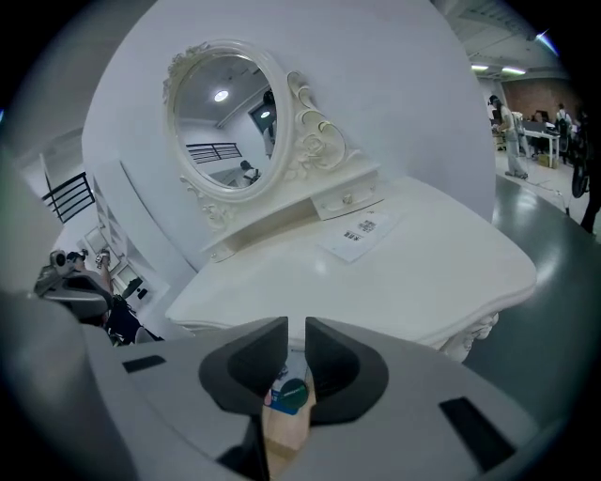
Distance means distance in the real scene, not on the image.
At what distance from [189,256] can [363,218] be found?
126.3 centimetres

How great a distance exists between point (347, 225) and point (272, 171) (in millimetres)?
307

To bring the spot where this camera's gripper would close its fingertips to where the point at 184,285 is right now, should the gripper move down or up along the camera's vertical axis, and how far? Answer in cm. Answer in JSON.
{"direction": "down", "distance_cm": 24.7}

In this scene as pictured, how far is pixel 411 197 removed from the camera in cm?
25.1

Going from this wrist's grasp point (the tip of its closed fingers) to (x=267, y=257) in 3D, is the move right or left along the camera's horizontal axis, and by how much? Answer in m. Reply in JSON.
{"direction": "left", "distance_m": 0.074}

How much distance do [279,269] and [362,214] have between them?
0.730 ft

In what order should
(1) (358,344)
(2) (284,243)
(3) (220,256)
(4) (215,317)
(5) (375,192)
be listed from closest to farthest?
(1) (358,344) → (4) (215,317) → (5) (375,192) → (2) (284,243) → (3) (220,256)

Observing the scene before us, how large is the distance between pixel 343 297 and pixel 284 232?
335 millimetres

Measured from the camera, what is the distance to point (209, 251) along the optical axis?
0.56 metres

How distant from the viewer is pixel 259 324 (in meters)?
0.09

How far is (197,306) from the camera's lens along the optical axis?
13.81 inches

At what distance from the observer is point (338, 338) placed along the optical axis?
0.232ft

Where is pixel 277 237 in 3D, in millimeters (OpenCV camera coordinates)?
(-65, -37, 461)

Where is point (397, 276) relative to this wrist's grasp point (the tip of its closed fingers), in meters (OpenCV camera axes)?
(0.127, -0.019, 0.041)

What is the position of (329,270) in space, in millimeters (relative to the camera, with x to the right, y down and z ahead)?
(50, 34, 219)

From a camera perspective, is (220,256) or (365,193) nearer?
(365,193)

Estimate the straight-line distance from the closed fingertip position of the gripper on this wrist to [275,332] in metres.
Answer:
0.02

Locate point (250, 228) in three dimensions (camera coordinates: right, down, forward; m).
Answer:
(-0.196, -0.083, 0.571)

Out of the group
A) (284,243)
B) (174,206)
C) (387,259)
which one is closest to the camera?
(387,259)

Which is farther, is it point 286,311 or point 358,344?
point 286,311

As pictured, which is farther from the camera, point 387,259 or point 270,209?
point 270,209

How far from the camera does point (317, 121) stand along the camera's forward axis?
31.6cm

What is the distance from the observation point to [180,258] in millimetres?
987

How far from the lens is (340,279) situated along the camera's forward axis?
7.55 inches

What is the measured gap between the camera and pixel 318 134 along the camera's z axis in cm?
33.7

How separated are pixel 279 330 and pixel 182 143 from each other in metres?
0.80

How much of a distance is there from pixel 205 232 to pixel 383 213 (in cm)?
90.9
